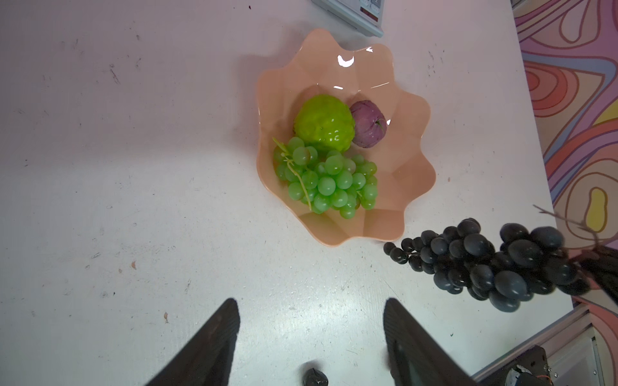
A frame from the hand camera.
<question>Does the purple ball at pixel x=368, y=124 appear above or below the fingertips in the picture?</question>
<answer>above</answer>
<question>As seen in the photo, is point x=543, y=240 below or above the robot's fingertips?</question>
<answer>above</answer>
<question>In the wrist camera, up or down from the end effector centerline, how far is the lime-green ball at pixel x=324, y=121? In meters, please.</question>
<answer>up: 0.043 metres</answer>
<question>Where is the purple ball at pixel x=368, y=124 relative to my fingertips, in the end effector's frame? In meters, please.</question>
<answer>right: 0.079 metres, then up: 0.033 metres, then forward: 0.224 metres</answer>
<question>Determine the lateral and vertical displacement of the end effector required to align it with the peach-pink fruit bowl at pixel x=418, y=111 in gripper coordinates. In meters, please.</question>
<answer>right: 0.160 metres, then up: 0.043 metres</answer>
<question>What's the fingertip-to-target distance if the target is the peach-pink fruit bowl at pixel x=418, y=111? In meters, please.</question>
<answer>0.308 metres</answer>
